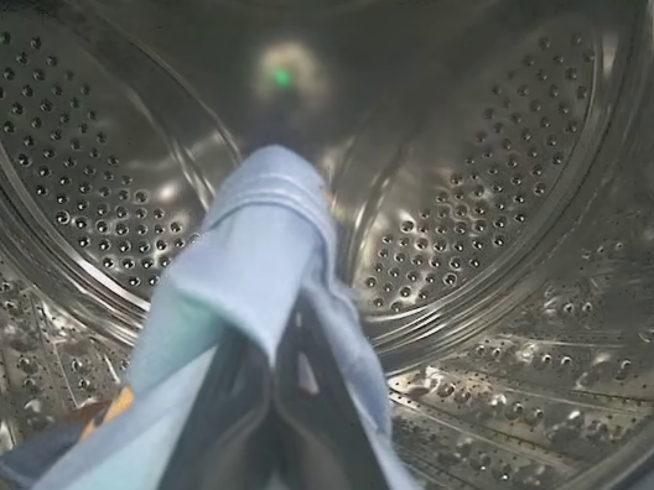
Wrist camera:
What's the camera's distance to the spot at column 389, row 212? Give it in mm. Digits only. Answer: 483
What is the depth value of the spot at column 519, row 257? Give it in mm. Digits only. Answer: 473
Determine whether the spot at column 603, row 251 is positioned at a distance of less than 1000 mm from the camera. Answer: yes
Depth to the spot at column 489, row 209, please. Give it in mm. Digits only. Answer: 467
From the camera, how far is the spot at column 592, row 280? Give it in mm. Digits only. Answer: 423
How far into the scene is the spot at column 555, row 338, counting from the camera? Give it in mm. Digits only. Answer: 430
depth of the spot at column 525, row 244
Give it in mm. Digits only. Answer: 469
